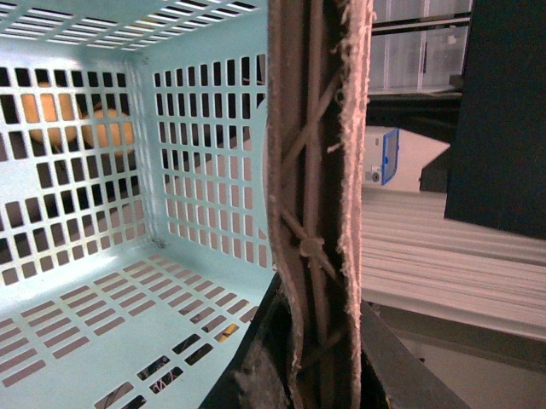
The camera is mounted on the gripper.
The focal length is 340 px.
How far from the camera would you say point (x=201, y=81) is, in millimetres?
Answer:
313 mm.
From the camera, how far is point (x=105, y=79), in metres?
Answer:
0.31 m.
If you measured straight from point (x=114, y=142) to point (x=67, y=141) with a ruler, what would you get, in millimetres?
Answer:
47 mm.
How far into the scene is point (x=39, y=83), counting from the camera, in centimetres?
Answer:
28 cm.
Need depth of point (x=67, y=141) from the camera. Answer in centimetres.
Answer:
30 cm.
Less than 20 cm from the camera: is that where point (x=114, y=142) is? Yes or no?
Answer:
No.
